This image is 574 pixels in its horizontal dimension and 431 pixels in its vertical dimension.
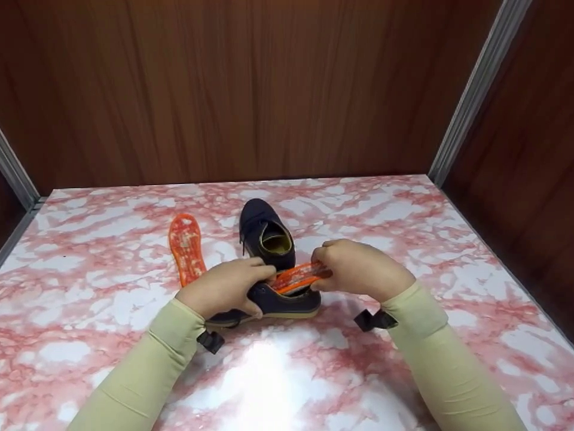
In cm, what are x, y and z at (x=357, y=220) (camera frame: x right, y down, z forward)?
(17.9, 1.3, 82.3)

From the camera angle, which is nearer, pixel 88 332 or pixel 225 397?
pixel 225 397

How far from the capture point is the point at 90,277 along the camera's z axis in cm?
63.4

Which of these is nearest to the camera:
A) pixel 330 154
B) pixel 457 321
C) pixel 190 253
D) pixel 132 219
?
pixel 457 321

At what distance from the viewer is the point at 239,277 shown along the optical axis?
499 mm

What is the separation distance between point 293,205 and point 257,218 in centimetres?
19.1

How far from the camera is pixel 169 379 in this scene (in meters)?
0.43

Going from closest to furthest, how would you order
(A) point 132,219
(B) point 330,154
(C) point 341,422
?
(C) point 341,422 < (A) point 132,219 < (B) point 330,154

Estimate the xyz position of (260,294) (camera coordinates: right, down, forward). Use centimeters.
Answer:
(-4.8, 13.8, 54.8)

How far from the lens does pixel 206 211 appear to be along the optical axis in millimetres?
815

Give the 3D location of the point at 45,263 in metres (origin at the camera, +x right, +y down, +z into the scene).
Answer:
(-0.527, 0.106, 0.648)

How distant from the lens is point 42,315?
56.1cm

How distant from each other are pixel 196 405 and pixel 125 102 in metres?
0.67

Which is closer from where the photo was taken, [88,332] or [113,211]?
[88,332]

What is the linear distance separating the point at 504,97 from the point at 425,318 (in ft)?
2.08

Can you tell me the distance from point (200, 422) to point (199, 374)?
0.231 ft

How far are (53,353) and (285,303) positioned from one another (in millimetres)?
411

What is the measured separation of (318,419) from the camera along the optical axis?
0.48 m

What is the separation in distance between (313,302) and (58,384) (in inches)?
17.39

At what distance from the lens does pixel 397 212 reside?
856 millimetres

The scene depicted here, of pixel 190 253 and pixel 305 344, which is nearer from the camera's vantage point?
pixel 305 344

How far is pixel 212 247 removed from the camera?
0.72 m

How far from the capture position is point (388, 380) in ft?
1.74
